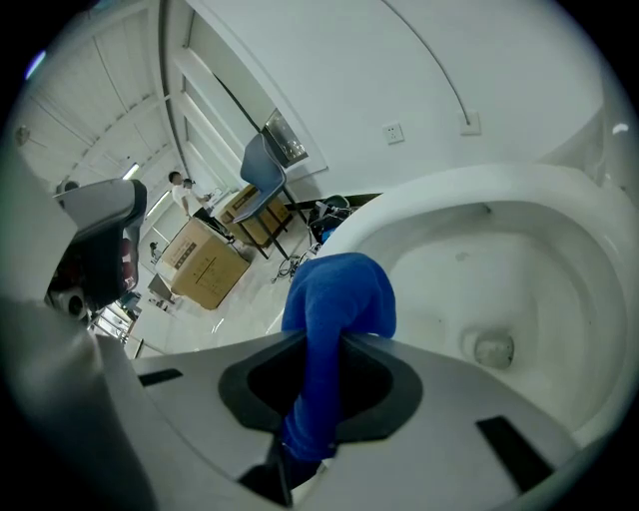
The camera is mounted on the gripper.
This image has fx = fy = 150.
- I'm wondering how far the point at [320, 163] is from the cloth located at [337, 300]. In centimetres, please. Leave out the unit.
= 111
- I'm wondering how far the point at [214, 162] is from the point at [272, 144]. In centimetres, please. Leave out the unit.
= 190
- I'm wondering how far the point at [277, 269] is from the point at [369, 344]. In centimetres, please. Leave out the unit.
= 107
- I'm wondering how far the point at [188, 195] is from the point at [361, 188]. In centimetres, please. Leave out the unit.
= 284
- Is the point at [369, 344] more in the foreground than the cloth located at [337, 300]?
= yes
